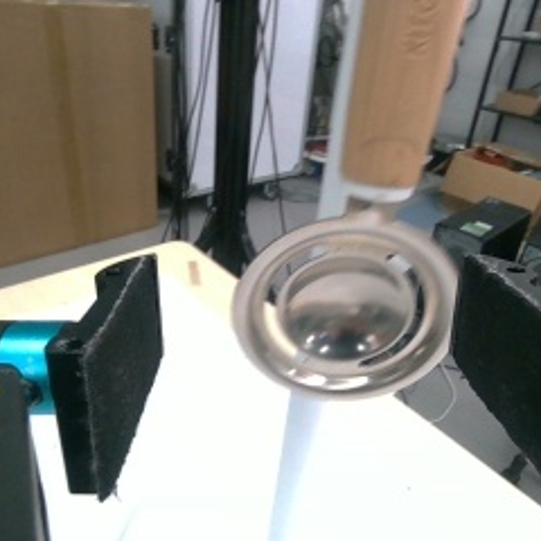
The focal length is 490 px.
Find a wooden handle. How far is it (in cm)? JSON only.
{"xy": [411, 28], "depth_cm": 12.1}
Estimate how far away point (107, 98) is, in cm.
174.3
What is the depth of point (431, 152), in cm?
293.7
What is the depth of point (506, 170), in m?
2.25
